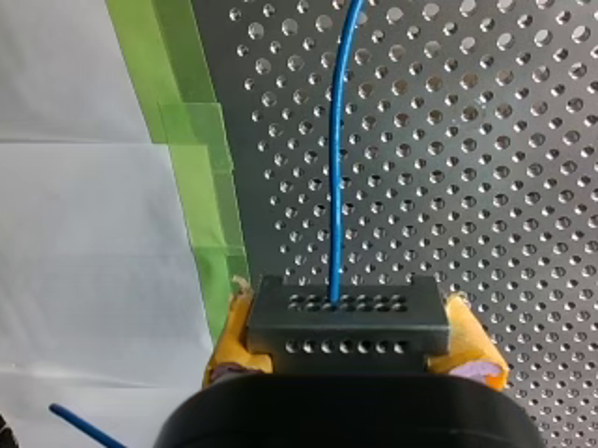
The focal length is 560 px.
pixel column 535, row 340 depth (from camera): 415 mm
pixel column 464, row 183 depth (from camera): 358 mm
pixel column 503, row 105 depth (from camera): 333 mm
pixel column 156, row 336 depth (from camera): 483 mm
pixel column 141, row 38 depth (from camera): 345 mm
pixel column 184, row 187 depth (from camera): 395 mm
